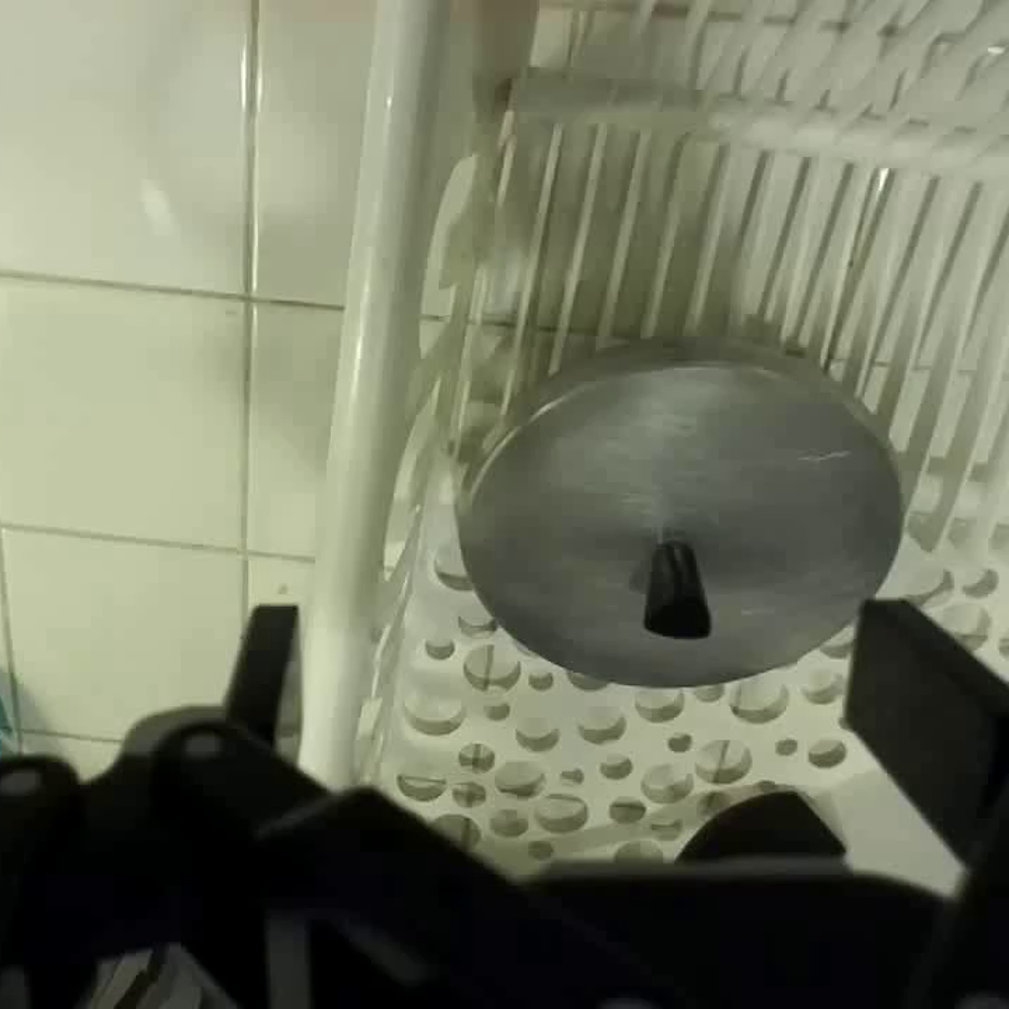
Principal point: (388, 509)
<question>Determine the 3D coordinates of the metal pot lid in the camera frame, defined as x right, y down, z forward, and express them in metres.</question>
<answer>(0.103, -0.012, 0.359)</answer>
